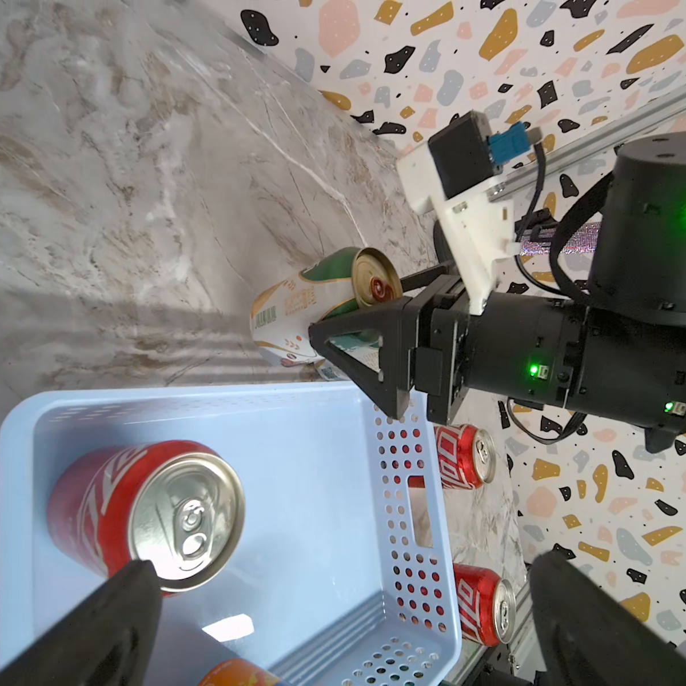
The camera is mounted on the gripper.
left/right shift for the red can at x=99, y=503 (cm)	10.2 left
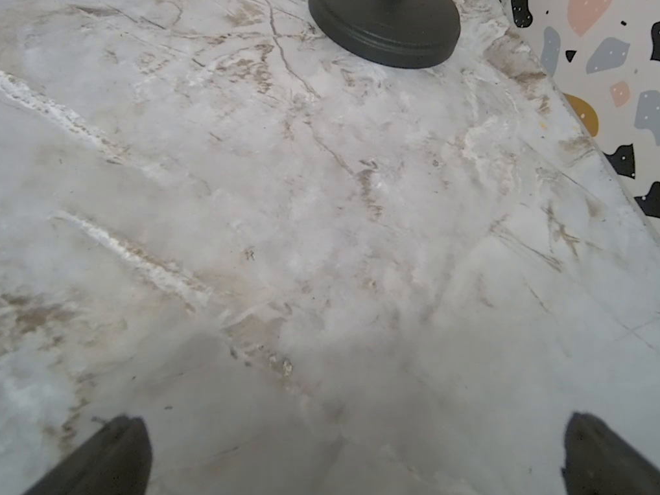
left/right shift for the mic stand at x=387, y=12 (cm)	1.8 right
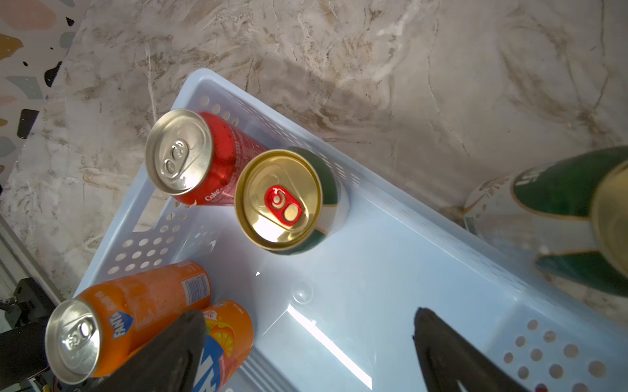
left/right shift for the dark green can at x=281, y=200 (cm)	1.7 left
